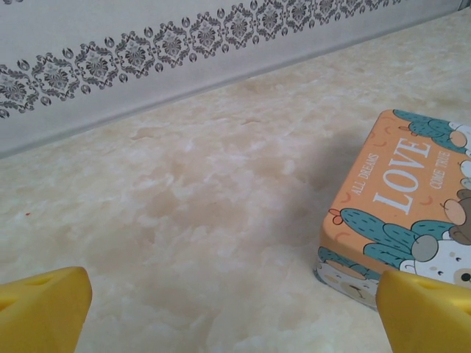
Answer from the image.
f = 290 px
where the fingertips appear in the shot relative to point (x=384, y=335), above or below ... above
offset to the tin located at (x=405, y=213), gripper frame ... 12.2 centimetres right, 4.0 centimetres down and 10.4 centimetres forward
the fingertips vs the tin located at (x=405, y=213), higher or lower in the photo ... lower
